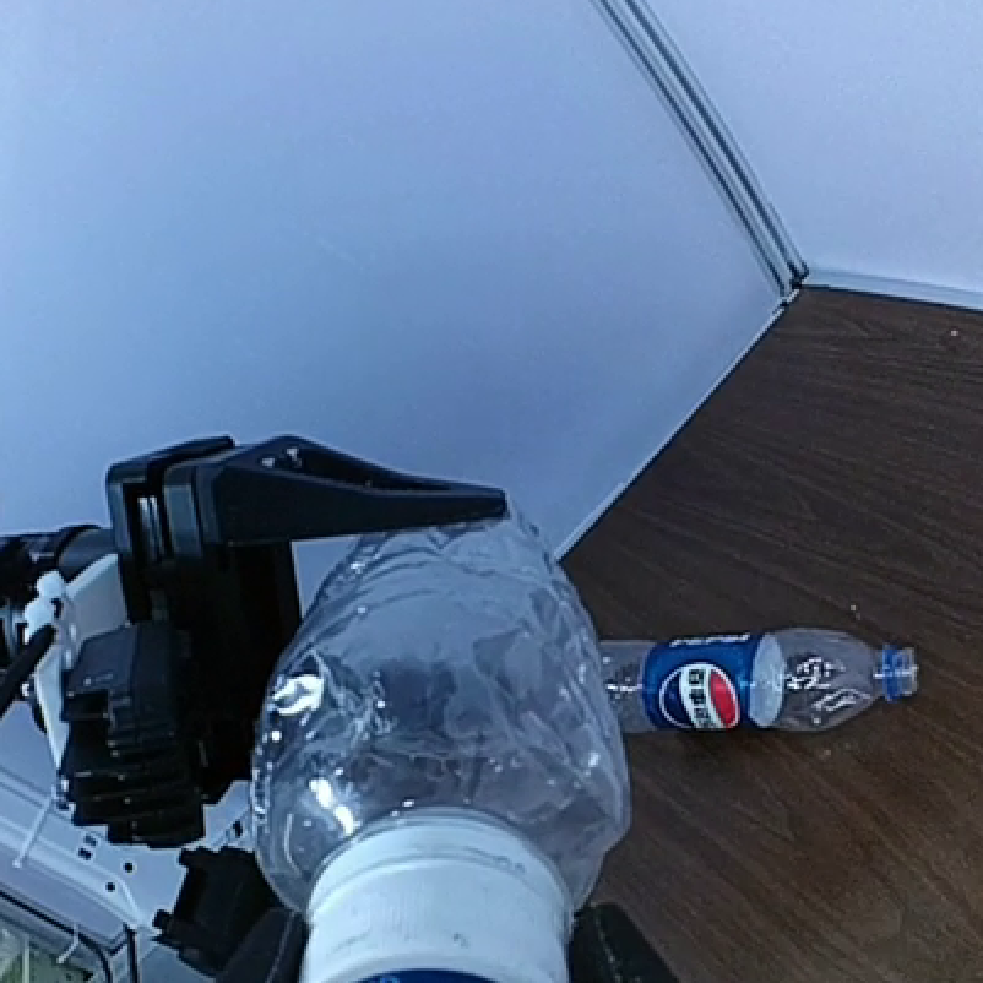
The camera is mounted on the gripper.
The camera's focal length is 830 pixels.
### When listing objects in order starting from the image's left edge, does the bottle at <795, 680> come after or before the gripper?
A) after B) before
A

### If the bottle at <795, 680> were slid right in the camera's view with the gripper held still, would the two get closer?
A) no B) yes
A

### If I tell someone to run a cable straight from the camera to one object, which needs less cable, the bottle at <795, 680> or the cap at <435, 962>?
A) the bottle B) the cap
B

